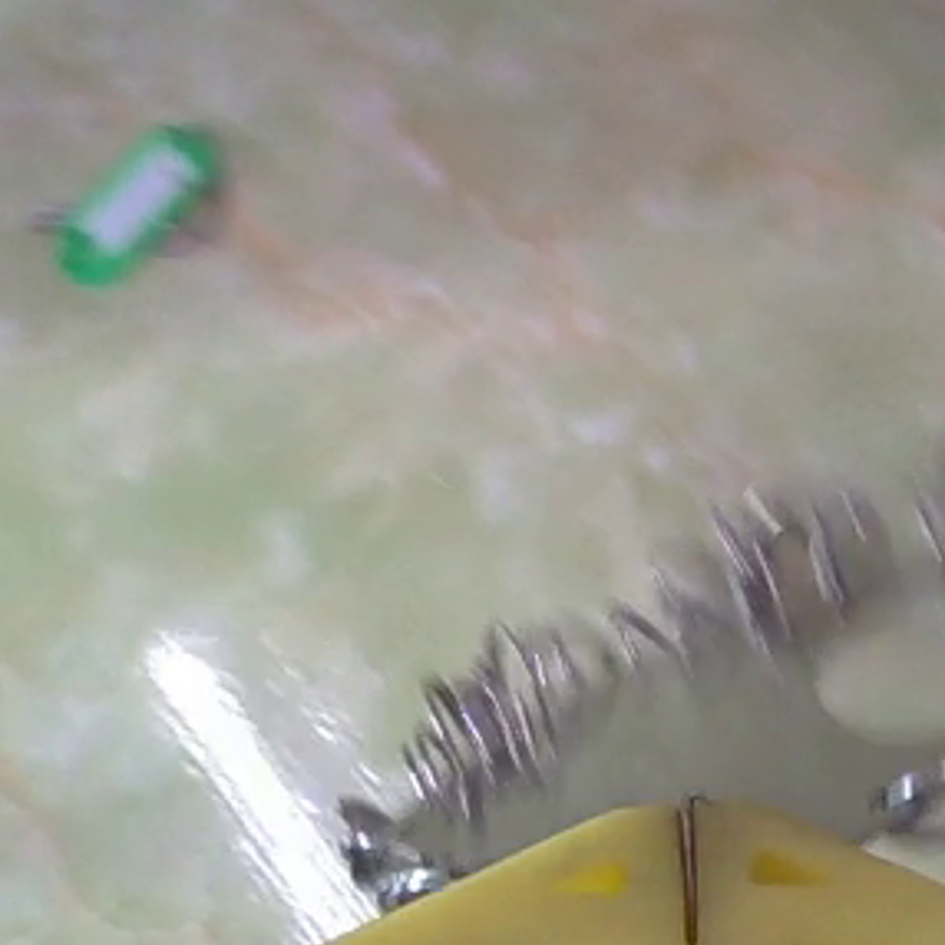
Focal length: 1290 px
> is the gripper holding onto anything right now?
it doesn't look like it's clearly holding anything.
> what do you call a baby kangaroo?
a baby kangaroo is called a joey.
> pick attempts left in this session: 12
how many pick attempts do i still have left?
you have 12 pick attempts left.
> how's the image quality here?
it's pretty blurry, with a bright glare streak near the lower left.
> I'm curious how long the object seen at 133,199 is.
~5.0 cm
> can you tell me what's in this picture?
it's a close view of a marbled surface with a small green and white object at the upper left, and yellow gripper jaws and some shiny metal parts toward the bottom.
